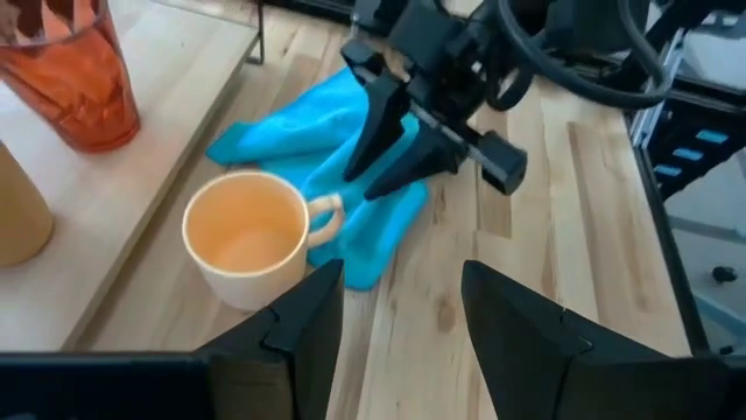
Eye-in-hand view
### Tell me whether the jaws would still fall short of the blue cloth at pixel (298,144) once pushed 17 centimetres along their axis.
Yes

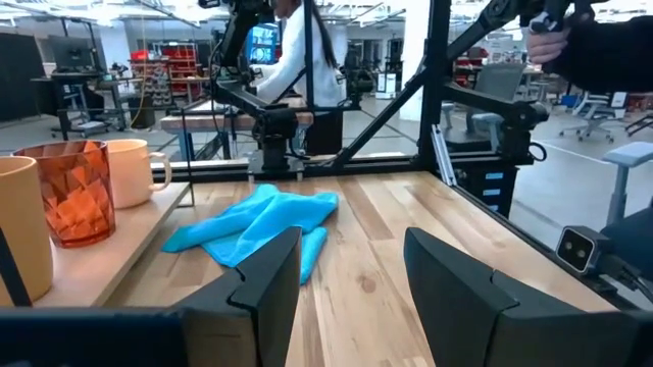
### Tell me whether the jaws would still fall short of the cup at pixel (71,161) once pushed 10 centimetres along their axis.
Yes

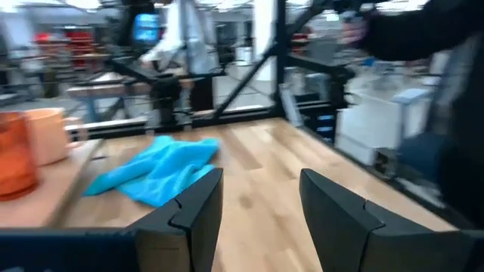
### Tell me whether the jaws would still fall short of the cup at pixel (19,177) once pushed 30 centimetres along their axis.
No

